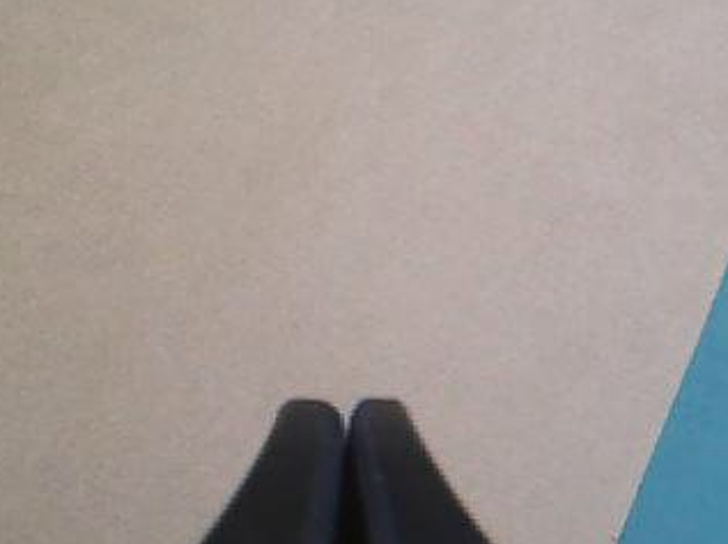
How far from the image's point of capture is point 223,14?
29.9 cm

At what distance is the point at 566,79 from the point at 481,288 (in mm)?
64

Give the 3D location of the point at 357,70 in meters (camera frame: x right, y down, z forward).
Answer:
(-0.002, -0.054, 0.297)

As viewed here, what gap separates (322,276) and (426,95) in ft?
0.189

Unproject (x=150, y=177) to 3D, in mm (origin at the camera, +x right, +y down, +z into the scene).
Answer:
(-54, -24, 283)

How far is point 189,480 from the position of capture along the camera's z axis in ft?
0.858

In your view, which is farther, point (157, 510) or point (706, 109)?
point (706, 109)

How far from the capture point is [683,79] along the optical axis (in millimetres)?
304

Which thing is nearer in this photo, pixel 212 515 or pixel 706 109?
pixel 212 515

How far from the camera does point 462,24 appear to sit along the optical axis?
30.5 centimetres

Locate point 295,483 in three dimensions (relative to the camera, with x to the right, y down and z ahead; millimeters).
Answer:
(-6, 18, 100)

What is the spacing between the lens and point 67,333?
26.9 cm

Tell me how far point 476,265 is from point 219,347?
0.066 m

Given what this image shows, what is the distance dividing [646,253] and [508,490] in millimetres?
69

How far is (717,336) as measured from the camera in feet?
0.931

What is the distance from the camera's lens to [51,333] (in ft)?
0.881

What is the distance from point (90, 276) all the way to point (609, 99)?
0.142 metres

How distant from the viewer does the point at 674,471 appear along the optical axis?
273 mm

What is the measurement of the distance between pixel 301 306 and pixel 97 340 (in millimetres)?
49

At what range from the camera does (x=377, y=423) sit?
0.113m
